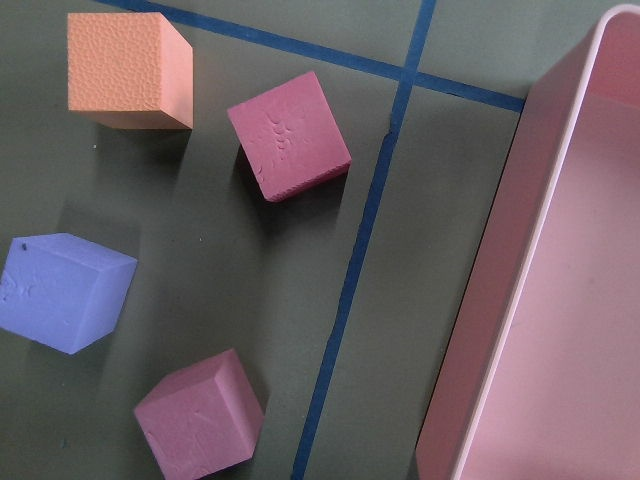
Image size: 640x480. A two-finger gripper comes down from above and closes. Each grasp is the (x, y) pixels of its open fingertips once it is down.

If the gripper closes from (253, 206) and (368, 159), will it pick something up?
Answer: Yes

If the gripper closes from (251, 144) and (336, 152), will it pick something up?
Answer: No

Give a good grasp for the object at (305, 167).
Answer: [[240, 167], [348, 118]]

